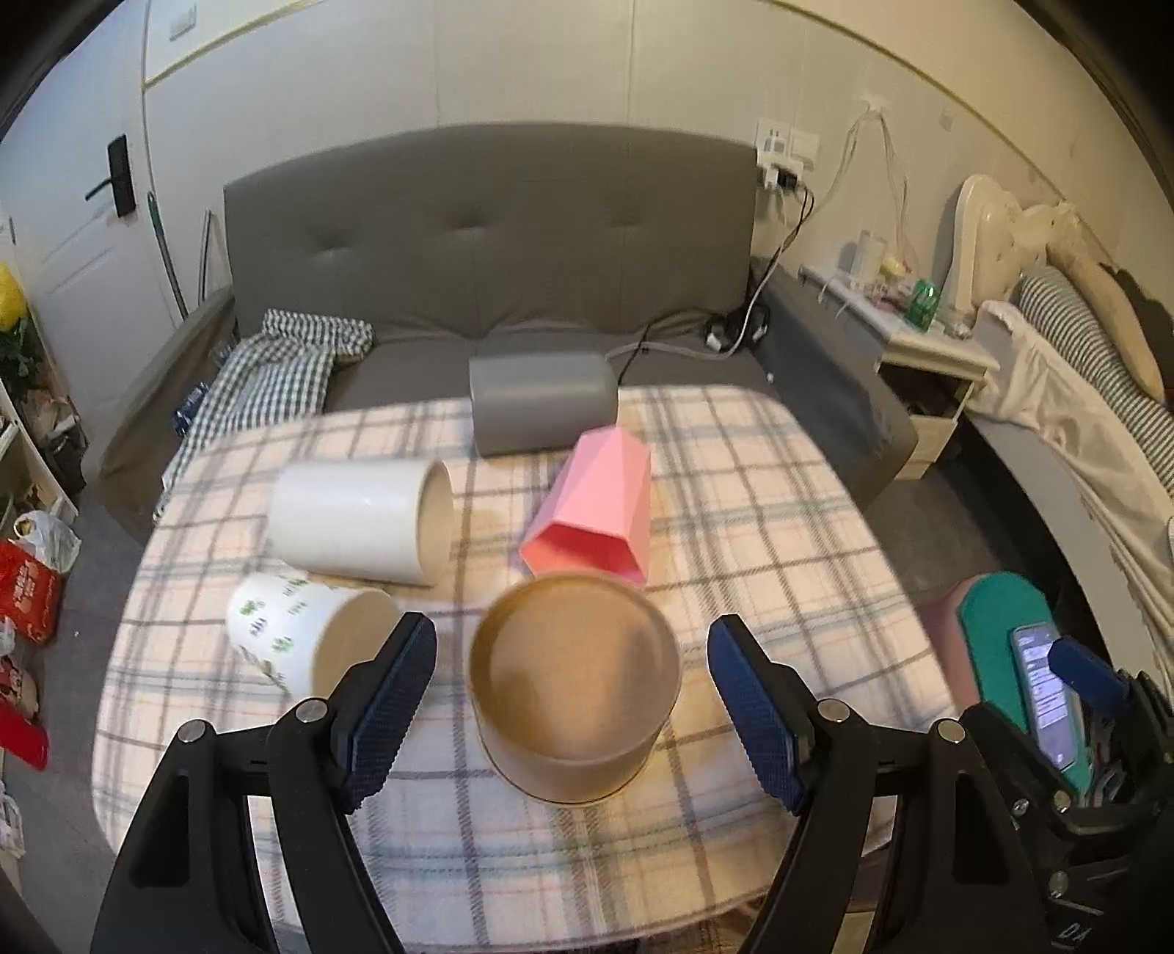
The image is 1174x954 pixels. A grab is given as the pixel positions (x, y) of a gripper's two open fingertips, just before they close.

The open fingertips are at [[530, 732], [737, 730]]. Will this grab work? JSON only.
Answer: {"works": false, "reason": "finger_hits_object"}

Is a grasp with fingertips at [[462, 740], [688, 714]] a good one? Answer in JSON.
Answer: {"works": true}

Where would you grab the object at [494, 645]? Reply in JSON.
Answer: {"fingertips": [[460, 680], [683, 711]]}

